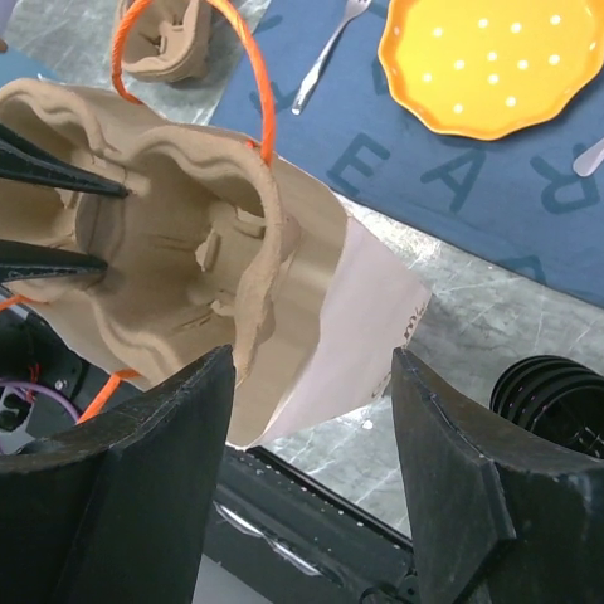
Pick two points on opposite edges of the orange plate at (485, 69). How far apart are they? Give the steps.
True size ≈ 18.2 cm
Edge pixels: (385, 69), (599, 69)
Size in pixels = 599 − 385 = 214 px
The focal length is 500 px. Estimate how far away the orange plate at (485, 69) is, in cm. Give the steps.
Depth = focal length × true size ÷ size in pixels = 500 × 18.2 ÷ 214 = 42.5 cm
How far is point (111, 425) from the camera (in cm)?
8.7
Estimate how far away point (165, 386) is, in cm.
11.0
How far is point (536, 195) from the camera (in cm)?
42.9
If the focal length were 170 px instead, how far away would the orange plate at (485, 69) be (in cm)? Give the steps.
Depth = focal length × true size ÷ size in pixels = 170 × 18.2 ÷ 214 = 14.5 cm
